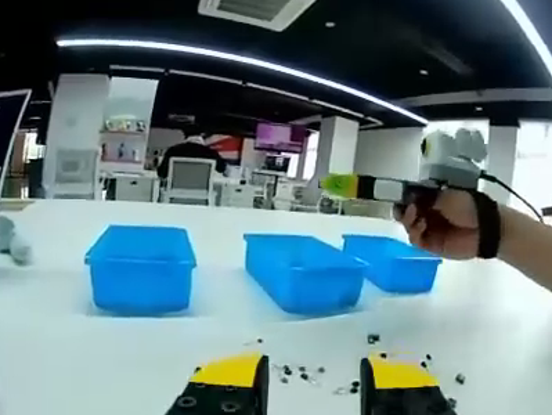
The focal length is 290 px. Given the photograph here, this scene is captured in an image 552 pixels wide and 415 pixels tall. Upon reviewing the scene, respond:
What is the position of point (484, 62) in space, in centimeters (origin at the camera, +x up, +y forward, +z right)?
(177.5, 247.2, 238.2)

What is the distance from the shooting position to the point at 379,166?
511.1 cm

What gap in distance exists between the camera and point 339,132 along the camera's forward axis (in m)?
5.092

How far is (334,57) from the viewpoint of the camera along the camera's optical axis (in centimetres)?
341.6

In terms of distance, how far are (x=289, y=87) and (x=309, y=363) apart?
16.546 ft

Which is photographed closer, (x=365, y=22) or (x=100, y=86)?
(x=365, y=22)

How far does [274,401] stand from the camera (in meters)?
0.168

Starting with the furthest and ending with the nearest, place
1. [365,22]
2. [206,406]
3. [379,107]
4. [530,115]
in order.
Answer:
[379,107] > [530,115] > [365,22] > [206,406]

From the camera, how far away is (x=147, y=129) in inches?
141.54

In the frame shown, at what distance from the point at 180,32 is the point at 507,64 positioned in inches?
152.59

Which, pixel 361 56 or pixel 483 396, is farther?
pixel 361 56

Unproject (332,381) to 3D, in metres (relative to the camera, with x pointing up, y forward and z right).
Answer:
(-0.135, 0.195, 0.042)

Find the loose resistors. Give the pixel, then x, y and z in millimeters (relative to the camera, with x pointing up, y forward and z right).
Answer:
[305,376], at (-131, 198, 20)

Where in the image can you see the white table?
[50, 352]

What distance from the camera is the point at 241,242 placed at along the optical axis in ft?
2.013

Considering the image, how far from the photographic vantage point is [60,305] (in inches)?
9.29

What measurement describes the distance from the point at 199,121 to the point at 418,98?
3.786 m

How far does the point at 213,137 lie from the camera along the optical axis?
198.66 inches

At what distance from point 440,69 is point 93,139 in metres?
4.969
